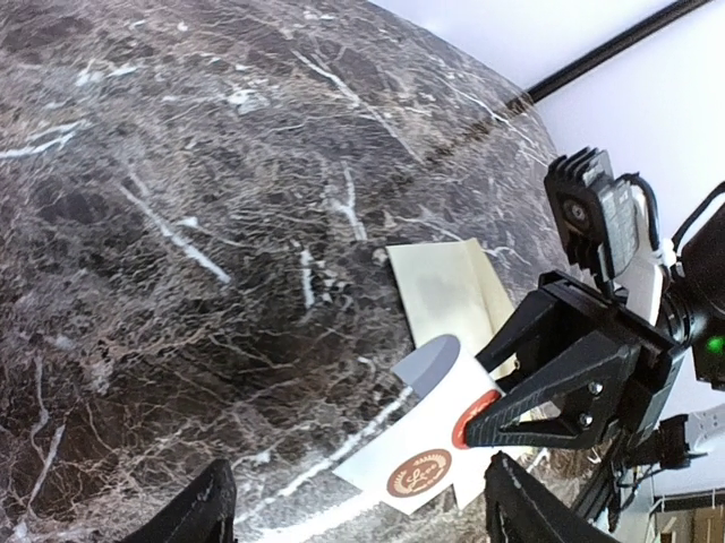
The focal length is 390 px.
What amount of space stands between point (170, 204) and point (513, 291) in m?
0.352

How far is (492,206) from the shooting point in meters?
0.436

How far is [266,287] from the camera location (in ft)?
0.752

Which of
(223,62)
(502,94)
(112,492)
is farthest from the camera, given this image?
(502,94)

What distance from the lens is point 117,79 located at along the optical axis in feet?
0.666

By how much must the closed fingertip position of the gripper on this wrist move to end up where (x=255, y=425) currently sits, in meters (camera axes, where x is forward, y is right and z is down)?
(0.105, -0.056, 0.030)

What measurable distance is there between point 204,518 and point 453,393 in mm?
105

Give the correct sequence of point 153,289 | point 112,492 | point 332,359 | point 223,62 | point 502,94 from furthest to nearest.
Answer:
point 502,94, point 223,62, point 332,359, point 153,289, point 112,492

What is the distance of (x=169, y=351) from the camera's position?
7.19 inches

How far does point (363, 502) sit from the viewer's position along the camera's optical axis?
0.218 meters

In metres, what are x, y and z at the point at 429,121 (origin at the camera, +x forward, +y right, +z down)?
(0.413, 0.087, -0.172)

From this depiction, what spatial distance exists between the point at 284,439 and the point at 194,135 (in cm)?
19.7

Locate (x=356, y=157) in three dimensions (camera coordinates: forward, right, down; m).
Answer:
(0.316, 0.003, -0.096)

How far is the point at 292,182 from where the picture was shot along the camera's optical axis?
0.266m

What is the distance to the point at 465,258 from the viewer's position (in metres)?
0.360

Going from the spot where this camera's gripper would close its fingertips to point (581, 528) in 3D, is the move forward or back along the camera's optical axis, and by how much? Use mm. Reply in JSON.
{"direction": "back", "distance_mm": 39}

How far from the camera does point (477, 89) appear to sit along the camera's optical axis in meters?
0.550

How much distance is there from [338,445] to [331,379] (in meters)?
0.042

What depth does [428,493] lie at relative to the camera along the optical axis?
6.43 inches

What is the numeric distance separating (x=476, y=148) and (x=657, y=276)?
35.3cm

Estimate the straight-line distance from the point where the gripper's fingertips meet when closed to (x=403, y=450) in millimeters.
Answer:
60

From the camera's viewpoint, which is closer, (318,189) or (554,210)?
(554,210)

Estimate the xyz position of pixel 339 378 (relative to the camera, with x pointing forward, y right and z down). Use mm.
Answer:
(239, -9, 66)

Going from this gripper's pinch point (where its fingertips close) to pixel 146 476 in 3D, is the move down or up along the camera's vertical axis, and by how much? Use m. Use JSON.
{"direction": "down", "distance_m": 0.045}

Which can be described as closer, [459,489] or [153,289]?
[153,289]

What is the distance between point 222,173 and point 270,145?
1.89 inches

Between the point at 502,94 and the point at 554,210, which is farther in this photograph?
the point at 502,94
